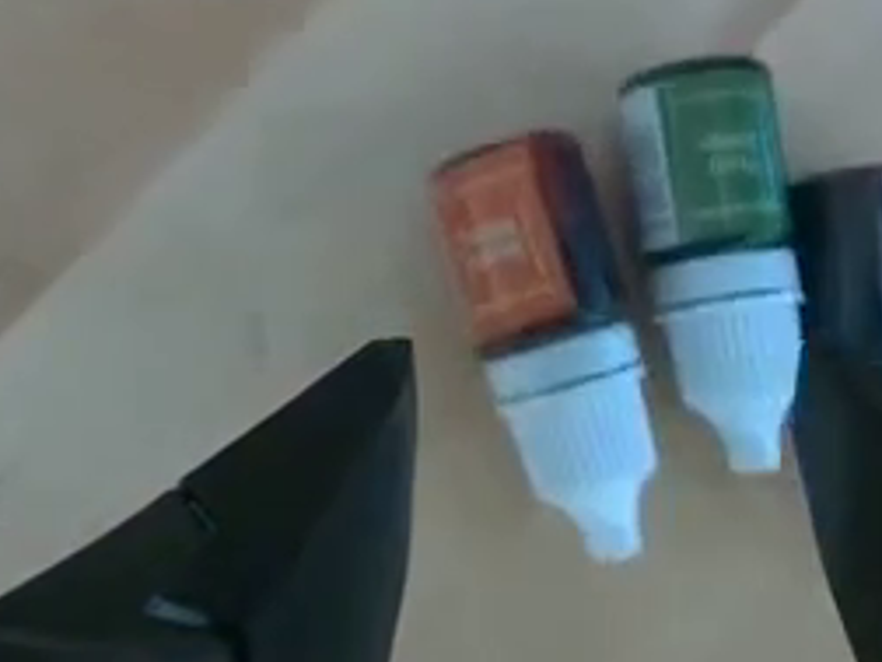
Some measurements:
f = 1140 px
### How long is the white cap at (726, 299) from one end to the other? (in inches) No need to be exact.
1

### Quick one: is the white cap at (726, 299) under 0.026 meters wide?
Yes

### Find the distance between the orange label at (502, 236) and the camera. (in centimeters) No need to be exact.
13

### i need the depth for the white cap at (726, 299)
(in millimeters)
129

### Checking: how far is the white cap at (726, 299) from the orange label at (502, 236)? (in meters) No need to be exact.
0.03

